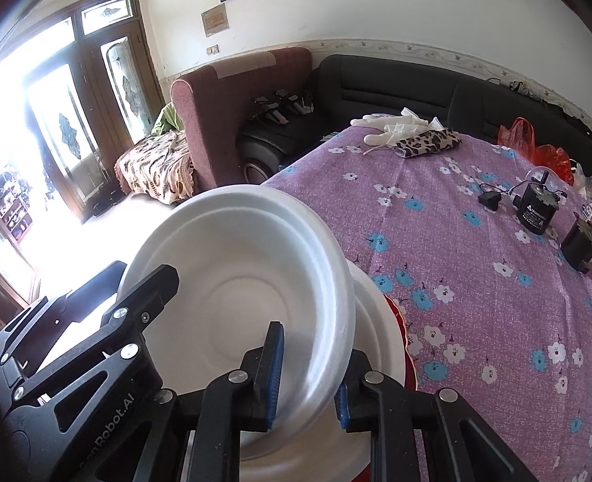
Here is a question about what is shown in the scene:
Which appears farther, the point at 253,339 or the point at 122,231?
the point at 122,231

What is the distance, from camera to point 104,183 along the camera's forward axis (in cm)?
218.9

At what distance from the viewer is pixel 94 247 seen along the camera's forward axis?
163.8 centimetres

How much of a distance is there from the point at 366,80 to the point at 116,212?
2347 millimetres

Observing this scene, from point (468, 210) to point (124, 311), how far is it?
0.367 meters

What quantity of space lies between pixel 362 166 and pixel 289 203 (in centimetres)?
28.4

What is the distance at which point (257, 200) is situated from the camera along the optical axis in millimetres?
123

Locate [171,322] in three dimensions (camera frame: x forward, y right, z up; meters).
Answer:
(0.129, -0.075, -0.047)

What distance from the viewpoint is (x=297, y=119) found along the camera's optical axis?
1223mm

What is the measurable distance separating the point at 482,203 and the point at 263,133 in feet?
3.564

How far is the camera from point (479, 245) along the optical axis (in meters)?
0.231

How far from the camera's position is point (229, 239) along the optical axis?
0.140 m

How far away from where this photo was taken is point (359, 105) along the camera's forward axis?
1236 millimetres

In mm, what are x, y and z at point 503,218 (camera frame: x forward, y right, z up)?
(257, 291, 41)

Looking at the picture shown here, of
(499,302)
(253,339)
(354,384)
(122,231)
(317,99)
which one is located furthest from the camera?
(122,231)

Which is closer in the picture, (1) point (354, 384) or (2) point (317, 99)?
(1) point (354, 384)

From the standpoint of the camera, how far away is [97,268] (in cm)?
143.9

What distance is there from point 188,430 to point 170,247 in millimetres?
106

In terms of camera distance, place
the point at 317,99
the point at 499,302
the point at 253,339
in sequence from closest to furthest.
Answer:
the point at 253,339 → the point at 499,302 → the point at 317,99

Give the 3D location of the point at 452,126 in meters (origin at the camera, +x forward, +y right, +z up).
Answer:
(0.977, 0.784, 0.603)

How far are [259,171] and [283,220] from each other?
1241mm

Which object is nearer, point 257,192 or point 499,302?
point 257,192

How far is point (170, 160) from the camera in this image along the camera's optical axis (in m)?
1.468
